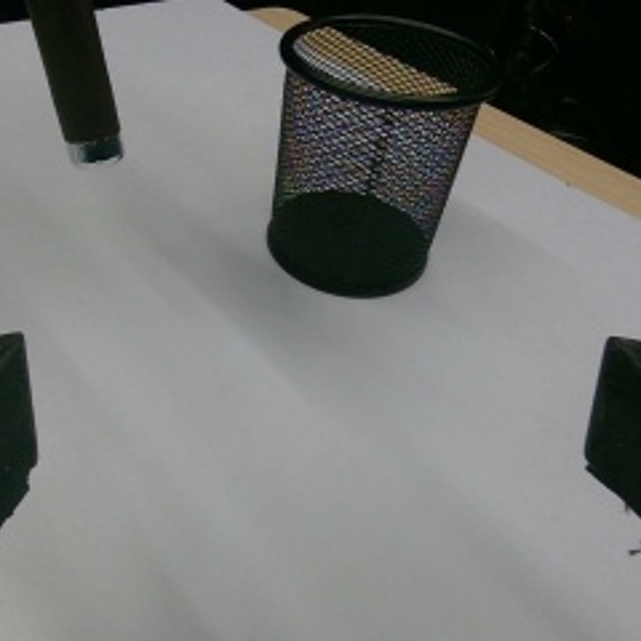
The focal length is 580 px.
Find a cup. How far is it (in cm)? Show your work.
Pixel: (393, 166)
Opposite edges: (279, 150), (457, 162)
Apparent size = √((457 - 279)² + (162 - 150)²) = 178 px
Real size ≈ 7.4 cm
Distance = focal length × real size / apparent size = 580 × 7.4 / 178 = 24.1 cm
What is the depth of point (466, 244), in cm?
30.5
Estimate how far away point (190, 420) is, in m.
0.214
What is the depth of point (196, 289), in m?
0.264
